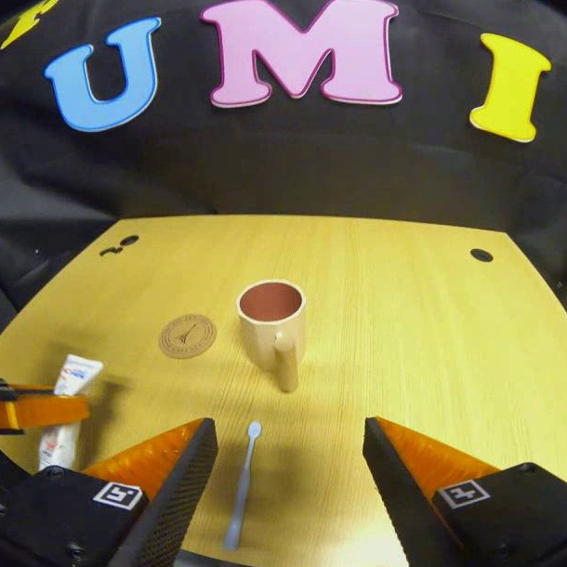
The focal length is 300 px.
object width the beige cup located at (271, 302): 6 centimeters
distance from the round coaster located at (189, 333) to the beige cup located at (271, 302): 14 centimeters
the toothpaste tube located at (77, 381) depth: 23 centimeters
